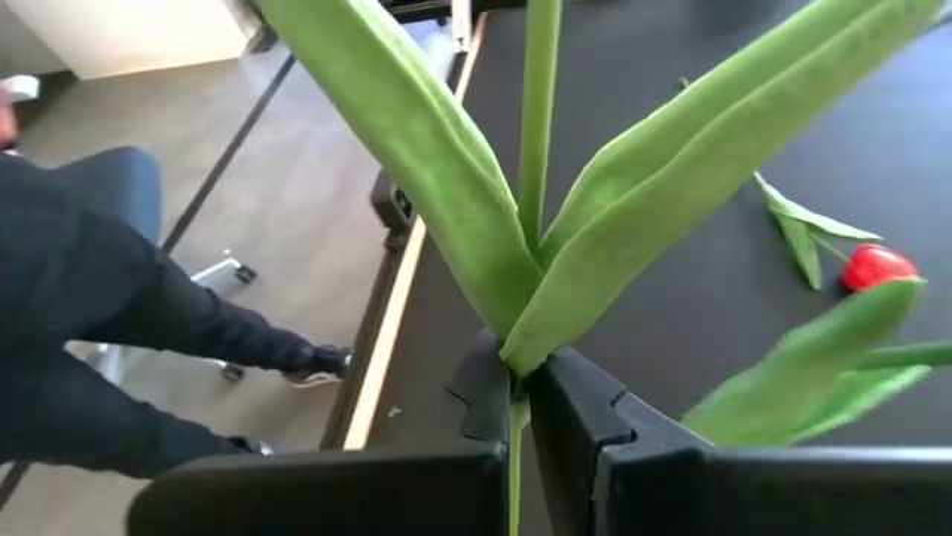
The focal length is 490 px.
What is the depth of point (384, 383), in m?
0.41
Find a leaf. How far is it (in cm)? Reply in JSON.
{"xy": [348, 42], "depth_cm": 8.2}
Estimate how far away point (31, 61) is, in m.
3.31
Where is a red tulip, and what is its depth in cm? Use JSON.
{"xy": [878, 265], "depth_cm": 35.1}
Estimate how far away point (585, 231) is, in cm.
8.3
